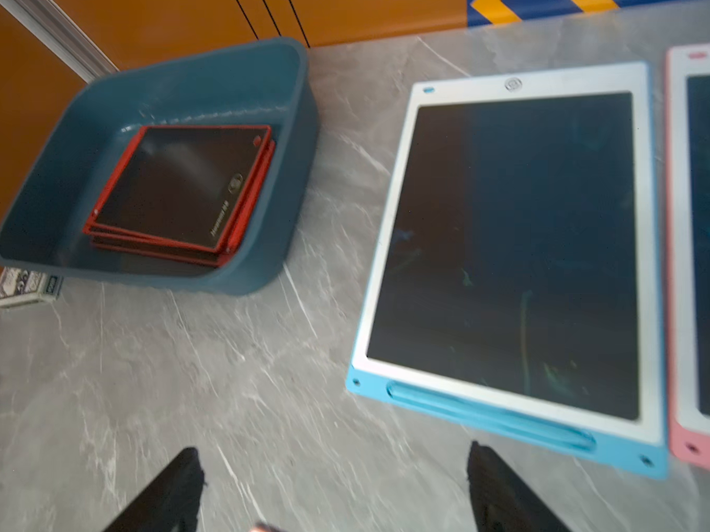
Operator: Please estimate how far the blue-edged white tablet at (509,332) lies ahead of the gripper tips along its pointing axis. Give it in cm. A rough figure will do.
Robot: 14 cm
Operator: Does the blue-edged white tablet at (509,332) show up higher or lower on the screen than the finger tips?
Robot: higher
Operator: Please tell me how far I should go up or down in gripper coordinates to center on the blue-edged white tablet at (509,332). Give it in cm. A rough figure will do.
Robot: 6 cm down
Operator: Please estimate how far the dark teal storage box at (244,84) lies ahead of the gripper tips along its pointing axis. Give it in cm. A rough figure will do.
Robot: 38 cm
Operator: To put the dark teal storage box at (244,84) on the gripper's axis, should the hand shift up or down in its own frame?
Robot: up
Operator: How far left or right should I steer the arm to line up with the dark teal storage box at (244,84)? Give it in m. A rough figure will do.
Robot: 0.11 m left
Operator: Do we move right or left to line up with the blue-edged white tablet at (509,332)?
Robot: right
